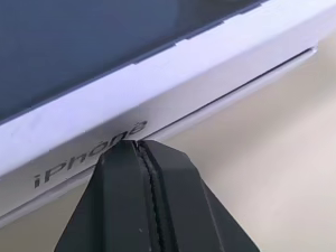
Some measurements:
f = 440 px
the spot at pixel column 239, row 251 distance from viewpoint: 67 mm
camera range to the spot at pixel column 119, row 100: 86 mm
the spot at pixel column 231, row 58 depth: 98 mm
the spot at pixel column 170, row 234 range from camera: 66 mm
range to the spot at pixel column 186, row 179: 76 mm
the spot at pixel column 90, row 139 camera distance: 86 mm
